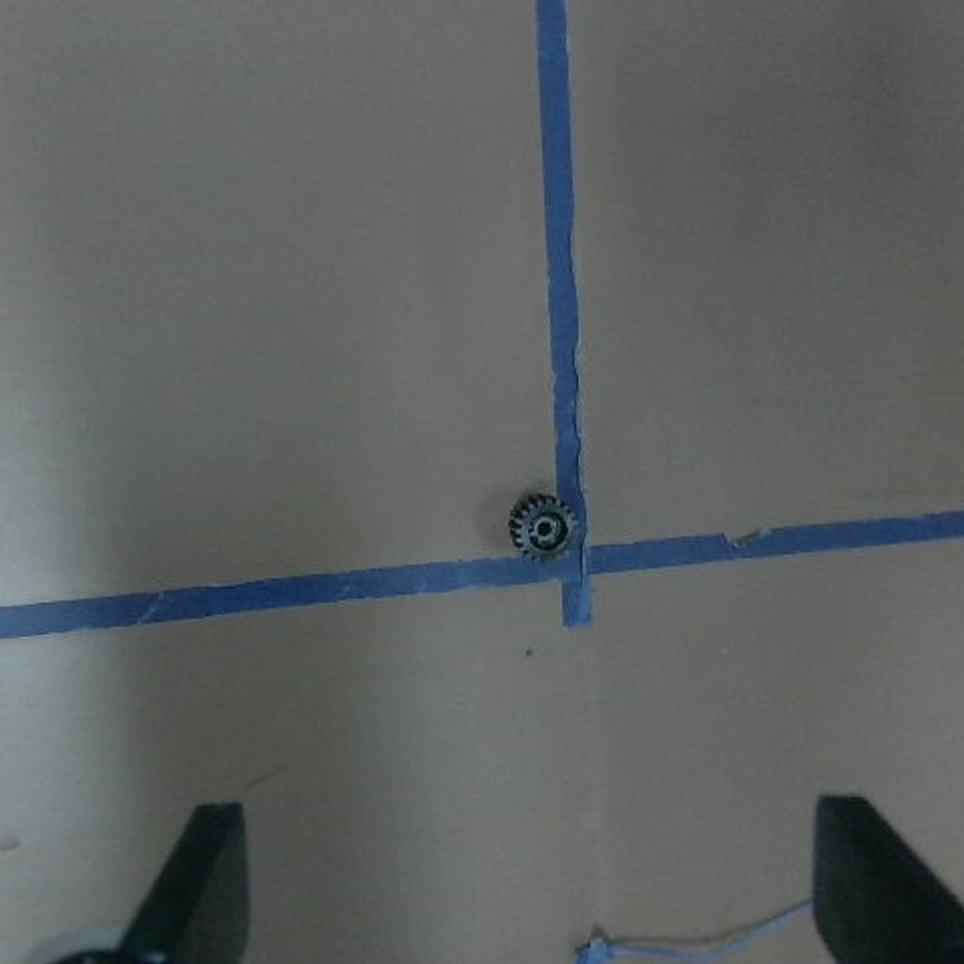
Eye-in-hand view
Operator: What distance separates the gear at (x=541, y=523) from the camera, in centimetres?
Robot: 31.1 centimetres.
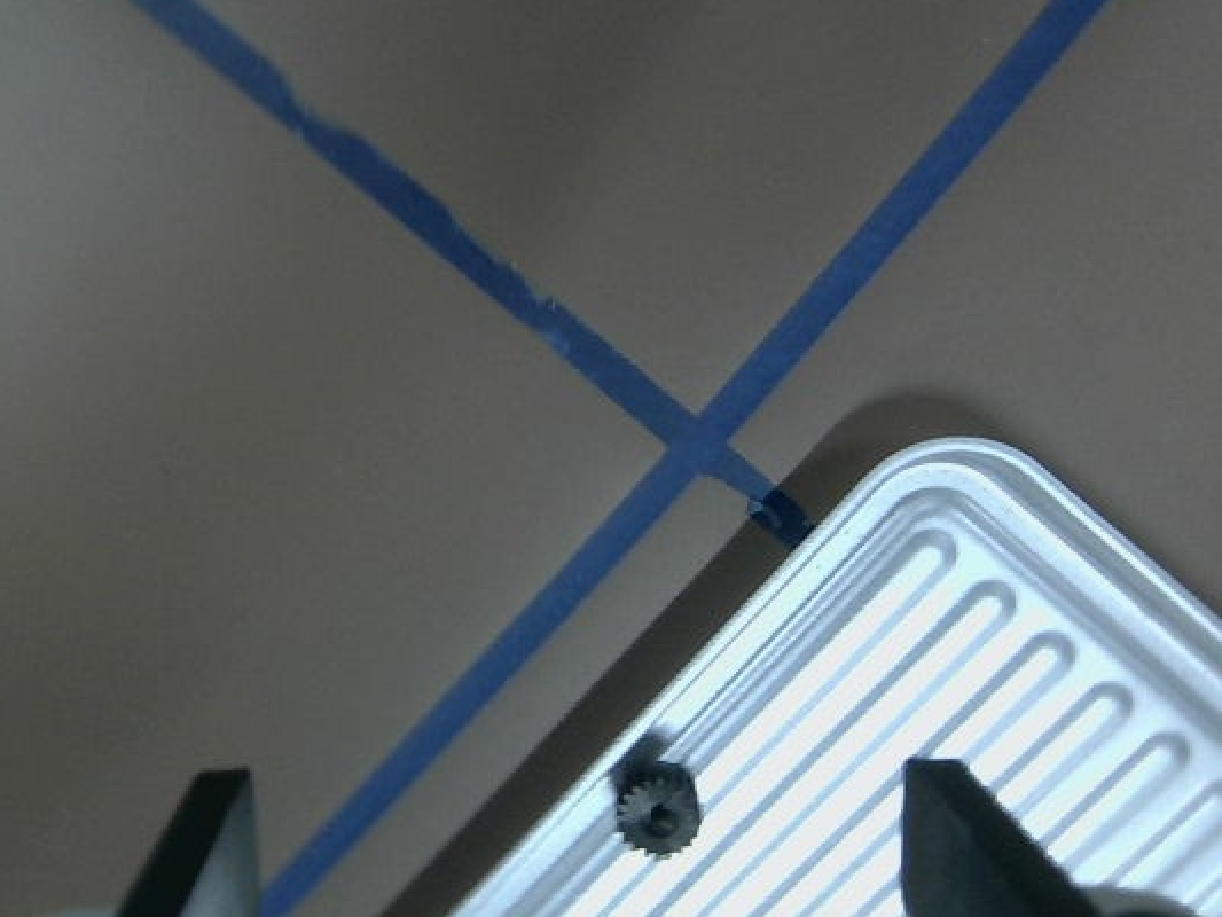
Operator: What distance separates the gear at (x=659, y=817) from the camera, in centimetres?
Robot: 26.9 centimetres.
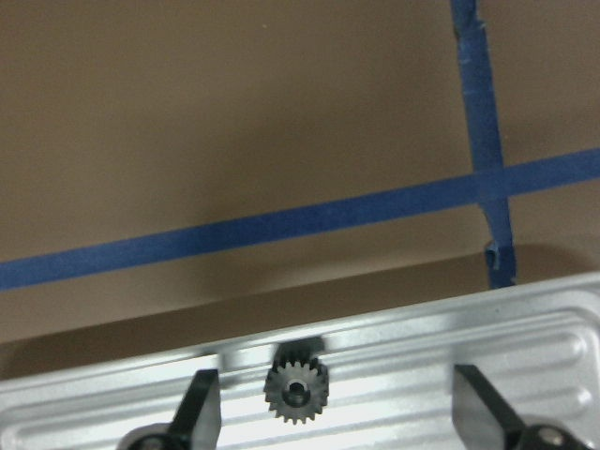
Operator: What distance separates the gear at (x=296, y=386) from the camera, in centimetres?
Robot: 14.6 centimetres.
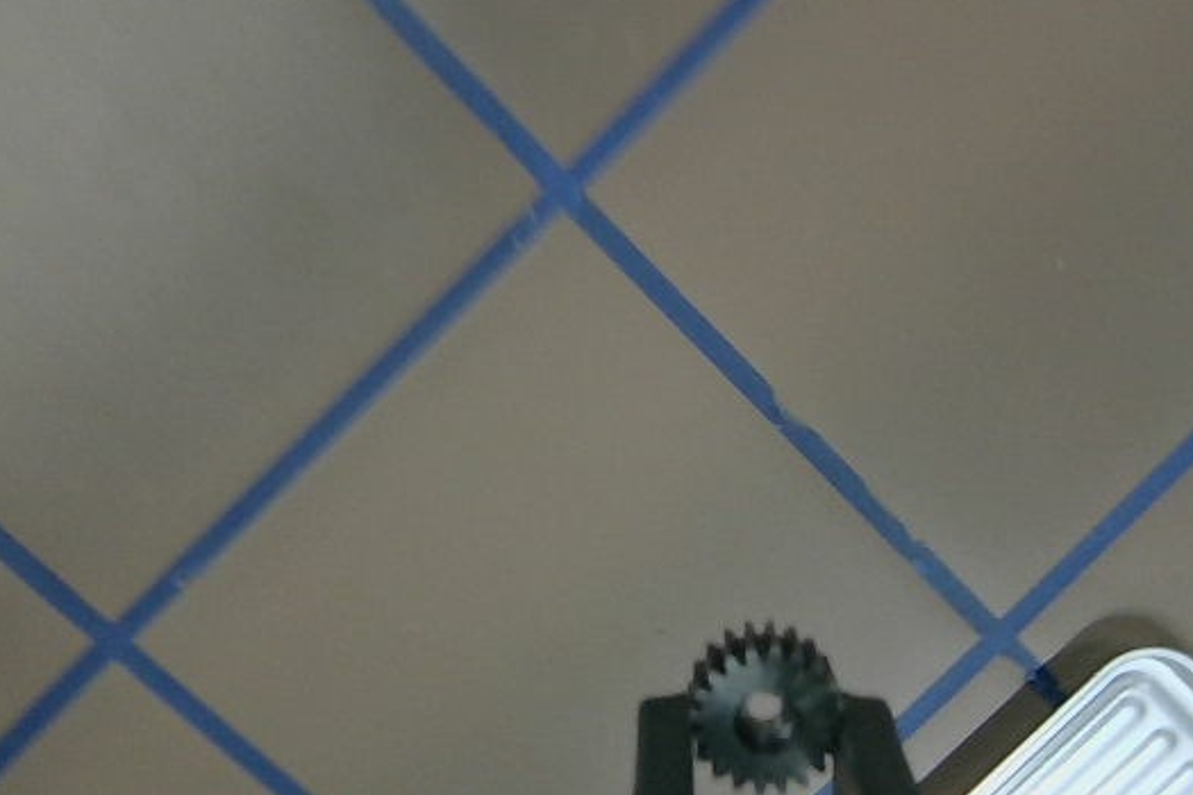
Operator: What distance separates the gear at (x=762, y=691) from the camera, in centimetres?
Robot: 15.7 centimetres.
